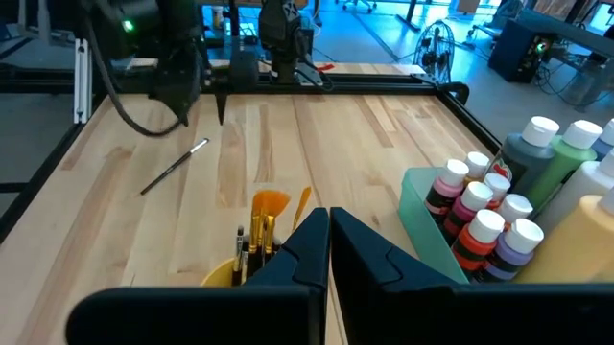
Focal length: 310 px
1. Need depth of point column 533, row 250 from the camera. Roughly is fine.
32 cm
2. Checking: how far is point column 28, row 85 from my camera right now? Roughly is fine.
59 cm
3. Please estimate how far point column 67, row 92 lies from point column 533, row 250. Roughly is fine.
80 cm
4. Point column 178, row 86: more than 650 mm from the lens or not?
No
